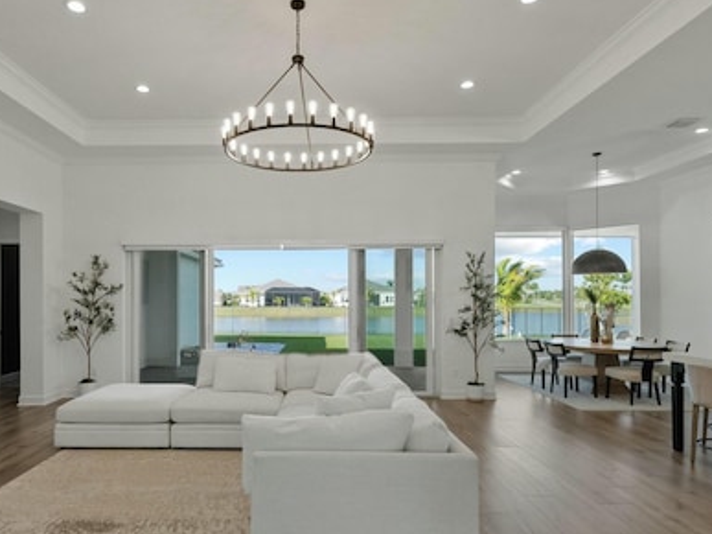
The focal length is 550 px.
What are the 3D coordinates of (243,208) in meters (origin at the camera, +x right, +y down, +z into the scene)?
(-1.58, -0.78, 7.59)

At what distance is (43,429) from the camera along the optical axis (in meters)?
5.28

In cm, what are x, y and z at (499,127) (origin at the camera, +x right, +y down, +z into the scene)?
(173, -169, 722)

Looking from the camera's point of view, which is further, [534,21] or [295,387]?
[295,387]

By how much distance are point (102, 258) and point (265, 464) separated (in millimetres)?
5938

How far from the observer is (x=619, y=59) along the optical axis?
5.22 meters

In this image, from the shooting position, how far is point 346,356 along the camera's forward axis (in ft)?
18.9

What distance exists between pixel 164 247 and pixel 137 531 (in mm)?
5033

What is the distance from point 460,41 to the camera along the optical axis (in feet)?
16.5

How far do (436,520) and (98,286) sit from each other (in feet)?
20.0

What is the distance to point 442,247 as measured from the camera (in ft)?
25.6

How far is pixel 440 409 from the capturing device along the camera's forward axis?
22.6ft

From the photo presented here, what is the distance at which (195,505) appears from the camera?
3.41 m

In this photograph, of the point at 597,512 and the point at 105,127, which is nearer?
the point at 597,512

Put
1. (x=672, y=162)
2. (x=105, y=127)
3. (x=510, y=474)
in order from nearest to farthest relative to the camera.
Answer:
(x=510, y=474) < (x=105, y=127) < (x=672, y=162)

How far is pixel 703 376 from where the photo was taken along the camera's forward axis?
4.59 metres

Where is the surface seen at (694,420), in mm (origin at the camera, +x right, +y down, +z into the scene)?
(2737, 1277, 4763)

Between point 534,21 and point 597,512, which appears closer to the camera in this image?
point 597,512

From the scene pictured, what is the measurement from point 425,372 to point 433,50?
4.38 metres

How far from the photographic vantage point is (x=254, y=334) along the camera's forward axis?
25.5ft

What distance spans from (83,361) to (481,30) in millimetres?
6252

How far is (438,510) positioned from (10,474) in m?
3.42

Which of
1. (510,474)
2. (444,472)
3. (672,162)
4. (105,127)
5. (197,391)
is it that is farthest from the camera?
(672,162)
